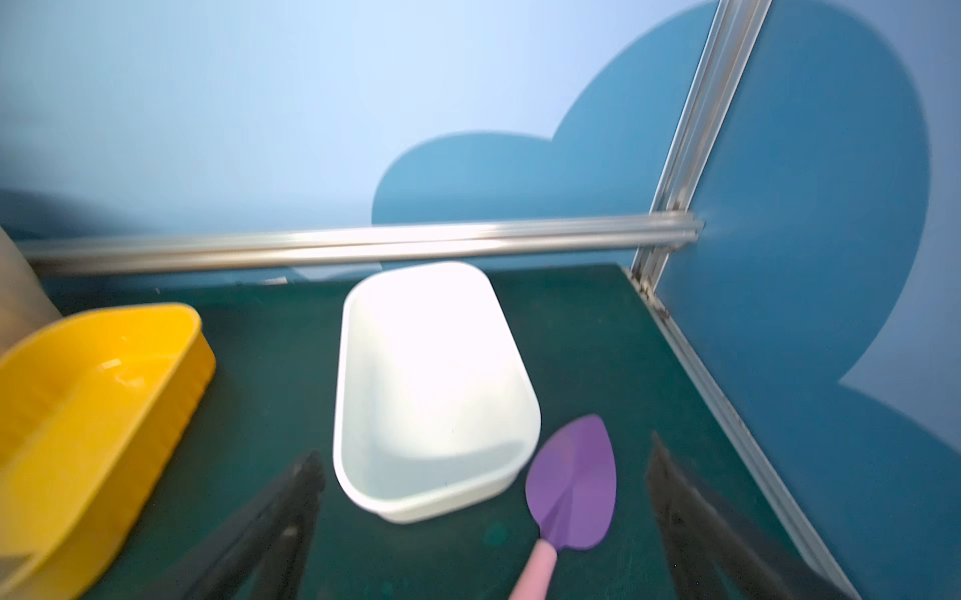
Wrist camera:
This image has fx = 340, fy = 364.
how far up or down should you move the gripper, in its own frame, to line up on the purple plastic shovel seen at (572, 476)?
down 7.5 inches

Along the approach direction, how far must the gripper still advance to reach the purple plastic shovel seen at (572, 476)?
5.4 inches

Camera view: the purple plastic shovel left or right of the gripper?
right

